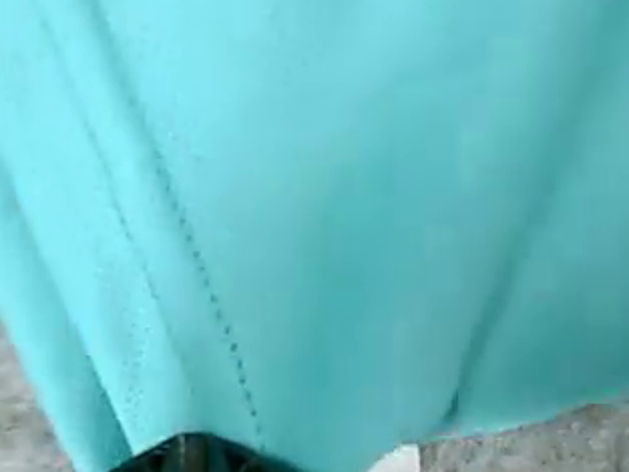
Depth of point 376,464 from the viewer? Answer in mm. Roughly is fine. Just the number.
141

How far from the camera would you say point 234,89 is? Answer in mm. Roughly is fine. Just the number.
126

Distance of point 13,410 from the lens? Answer in mm. Roughly is fine. Just the number.
139

